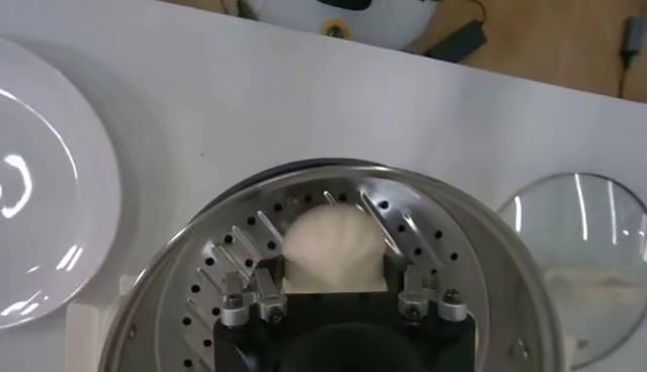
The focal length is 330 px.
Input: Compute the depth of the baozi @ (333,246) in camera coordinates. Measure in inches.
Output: Approx. 9.2 inches
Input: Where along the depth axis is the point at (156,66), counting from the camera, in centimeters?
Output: Approx. 37.2 centimeters
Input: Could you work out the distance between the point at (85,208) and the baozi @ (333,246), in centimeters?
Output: Approx. 30.9 centimeters
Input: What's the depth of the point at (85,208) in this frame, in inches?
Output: Approx. 14.6 inches
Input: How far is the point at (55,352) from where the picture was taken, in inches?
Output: Approx. 15.7 inches
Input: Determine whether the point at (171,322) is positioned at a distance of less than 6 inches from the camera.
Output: No
